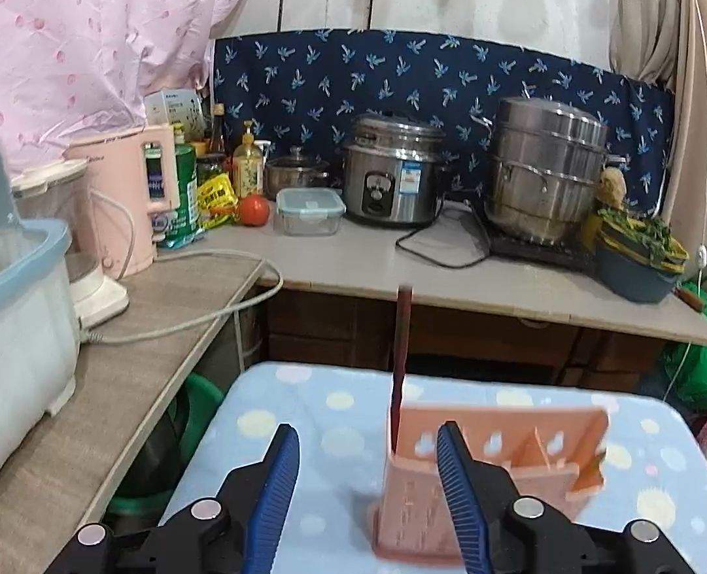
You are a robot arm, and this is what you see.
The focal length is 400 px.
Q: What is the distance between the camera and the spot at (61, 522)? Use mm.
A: 227
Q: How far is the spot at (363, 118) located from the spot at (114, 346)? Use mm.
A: 741
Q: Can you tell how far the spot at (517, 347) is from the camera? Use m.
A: 0.833
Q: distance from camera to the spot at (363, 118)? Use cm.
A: 90.8
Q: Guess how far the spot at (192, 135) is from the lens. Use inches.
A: 42.4
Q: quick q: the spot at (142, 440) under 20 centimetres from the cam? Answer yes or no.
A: no
